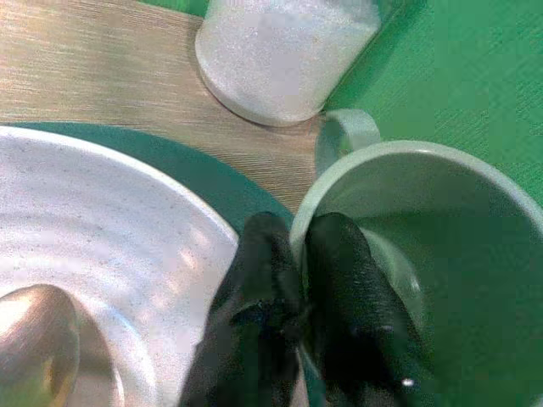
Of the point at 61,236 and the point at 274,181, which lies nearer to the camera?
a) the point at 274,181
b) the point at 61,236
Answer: b)
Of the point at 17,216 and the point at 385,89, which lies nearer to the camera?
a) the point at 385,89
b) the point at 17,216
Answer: b)
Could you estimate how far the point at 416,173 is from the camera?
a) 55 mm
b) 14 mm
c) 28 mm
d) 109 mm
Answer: d)
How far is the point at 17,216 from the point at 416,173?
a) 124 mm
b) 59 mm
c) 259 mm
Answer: a)
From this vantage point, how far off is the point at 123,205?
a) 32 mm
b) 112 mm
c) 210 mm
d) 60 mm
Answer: b)
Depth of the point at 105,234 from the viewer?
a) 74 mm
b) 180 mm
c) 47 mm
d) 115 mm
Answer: d)
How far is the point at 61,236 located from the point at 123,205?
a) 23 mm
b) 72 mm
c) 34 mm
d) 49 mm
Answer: a)
